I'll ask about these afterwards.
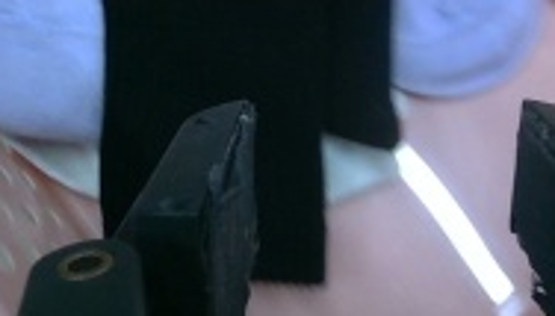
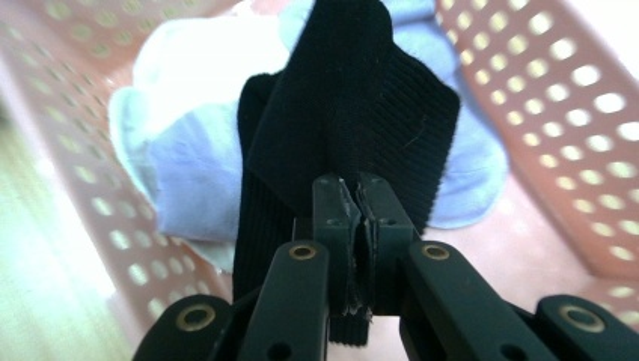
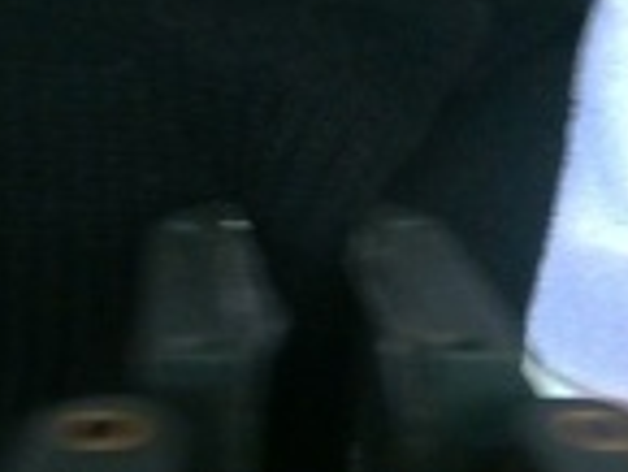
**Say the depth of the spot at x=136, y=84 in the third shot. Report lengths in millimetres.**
97 mm

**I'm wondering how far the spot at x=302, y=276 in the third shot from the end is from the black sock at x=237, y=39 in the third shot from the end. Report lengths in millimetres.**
80 mm

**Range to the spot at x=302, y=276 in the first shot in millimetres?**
201 mm

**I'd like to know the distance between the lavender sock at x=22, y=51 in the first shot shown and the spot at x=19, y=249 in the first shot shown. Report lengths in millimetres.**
70 mm

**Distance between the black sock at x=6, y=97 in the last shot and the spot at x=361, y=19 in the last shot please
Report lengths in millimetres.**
39 mm

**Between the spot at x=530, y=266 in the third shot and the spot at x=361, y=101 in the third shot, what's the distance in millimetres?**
32 mm

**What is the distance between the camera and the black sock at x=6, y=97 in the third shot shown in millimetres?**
94 mm

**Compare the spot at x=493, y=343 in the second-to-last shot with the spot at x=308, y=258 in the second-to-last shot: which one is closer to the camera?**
The spot at x=493, y=343 in the second-to-last shot

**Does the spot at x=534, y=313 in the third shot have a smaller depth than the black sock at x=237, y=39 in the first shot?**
Yes

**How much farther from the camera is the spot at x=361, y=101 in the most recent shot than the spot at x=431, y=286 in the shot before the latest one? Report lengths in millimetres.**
40 mm

